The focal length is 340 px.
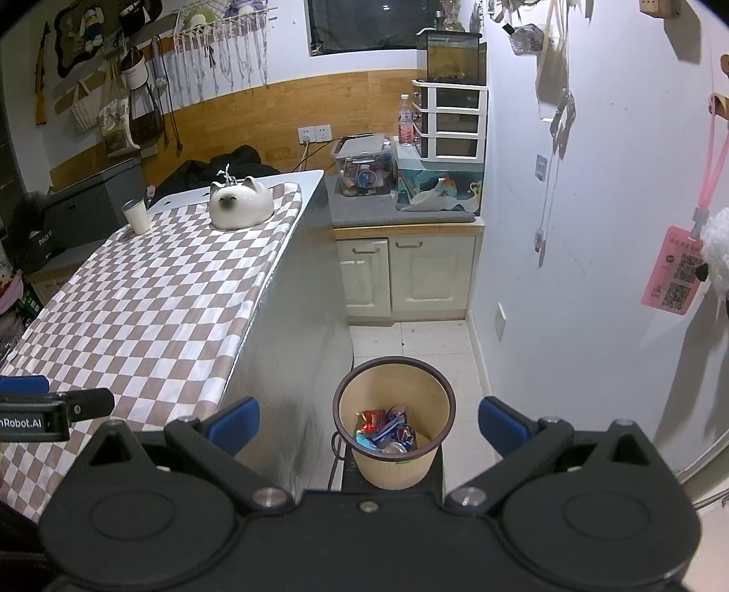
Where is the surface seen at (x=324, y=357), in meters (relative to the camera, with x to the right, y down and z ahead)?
(-0.139, 0.119, 0.963)

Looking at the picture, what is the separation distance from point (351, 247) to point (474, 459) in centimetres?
89.7

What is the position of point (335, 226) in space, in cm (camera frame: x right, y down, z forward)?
(-13.8, -33.3, 123.0)

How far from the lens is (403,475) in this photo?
2.279 ft

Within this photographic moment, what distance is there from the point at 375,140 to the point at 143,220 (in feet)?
3.314

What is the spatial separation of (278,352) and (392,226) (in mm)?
774

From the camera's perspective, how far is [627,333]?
0.400 metres

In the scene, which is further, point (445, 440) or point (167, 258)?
point (445, 440)

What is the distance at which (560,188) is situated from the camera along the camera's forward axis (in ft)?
1.899

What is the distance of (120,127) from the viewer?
1291 mm

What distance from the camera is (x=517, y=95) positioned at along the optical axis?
2.269ft

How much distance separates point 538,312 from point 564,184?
0.319 meters

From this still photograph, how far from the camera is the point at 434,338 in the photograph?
1.482 meters

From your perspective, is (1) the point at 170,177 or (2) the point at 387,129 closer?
(1) the point at 170,177

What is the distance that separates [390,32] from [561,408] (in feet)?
5.572

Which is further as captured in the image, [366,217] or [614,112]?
[366,217]

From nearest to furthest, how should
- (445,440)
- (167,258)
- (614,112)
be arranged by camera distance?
(614,112)
(167,258)
(445,440)

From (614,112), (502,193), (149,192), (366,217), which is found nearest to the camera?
(614,112)

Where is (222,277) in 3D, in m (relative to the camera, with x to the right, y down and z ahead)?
(-0.290, -0.074, 0.608)

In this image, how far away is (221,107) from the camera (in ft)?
4.571

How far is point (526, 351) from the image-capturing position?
2.738ft

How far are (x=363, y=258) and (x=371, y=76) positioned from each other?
920mm

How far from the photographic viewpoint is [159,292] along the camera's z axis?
0.593 metres
